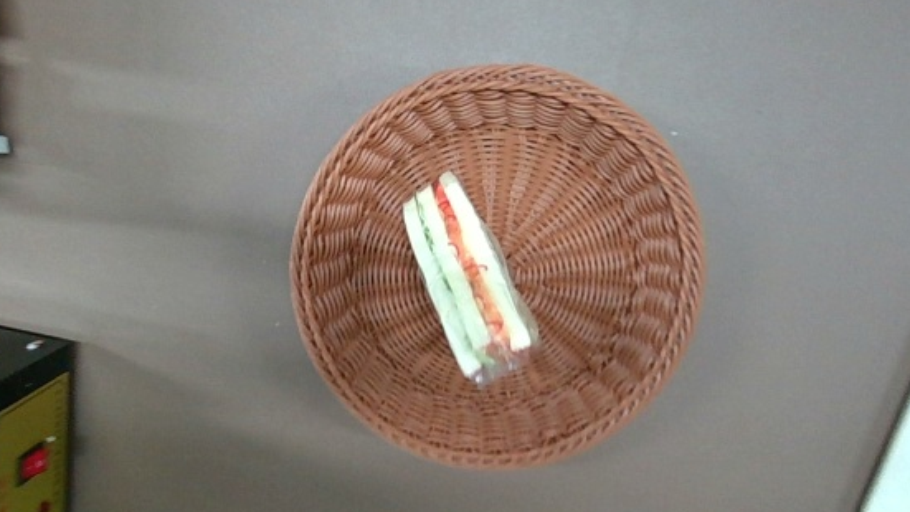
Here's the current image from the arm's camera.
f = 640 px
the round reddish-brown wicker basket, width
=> 11.6 inches
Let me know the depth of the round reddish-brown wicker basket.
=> 19.9 inches
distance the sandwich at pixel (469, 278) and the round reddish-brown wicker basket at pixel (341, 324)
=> 5.2 inches
